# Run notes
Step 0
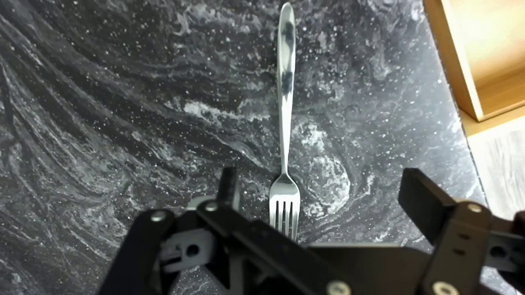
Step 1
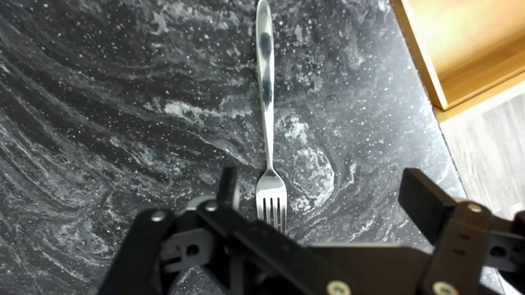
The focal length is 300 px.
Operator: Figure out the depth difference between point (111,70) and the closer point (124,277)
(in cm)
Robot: How much farther point (111,70) is than point (124,277) from the camera: 14.2 cm.
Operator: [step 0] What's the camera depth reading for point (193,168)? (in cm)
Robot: The camera is separated from point (193,168) by 26.5 cm.
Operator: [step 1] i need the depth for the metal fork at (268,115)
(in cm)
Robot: Looking through the camera, the metal fork at (268,115) is about 22.6 cm away.
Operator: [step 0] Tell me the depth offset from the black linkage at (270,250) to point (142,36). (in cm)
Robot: From the viewpoint, point (142,36) is farther than the black linkage at (270,250) by approximately 13.0 cm.
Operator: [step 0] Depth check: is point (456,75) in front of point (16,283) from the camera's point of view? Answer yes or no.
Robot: yes
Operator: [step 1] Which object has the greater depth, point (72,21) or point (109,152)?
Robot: Checking point (72,21) against point (109,152), the farther from the camera turns out to be point (109,152).
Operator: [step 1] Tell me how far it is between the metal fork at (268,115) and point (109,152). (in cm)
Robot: distance from the metal fork at (268,115) to point (109,152) is roughly 13.7 cm
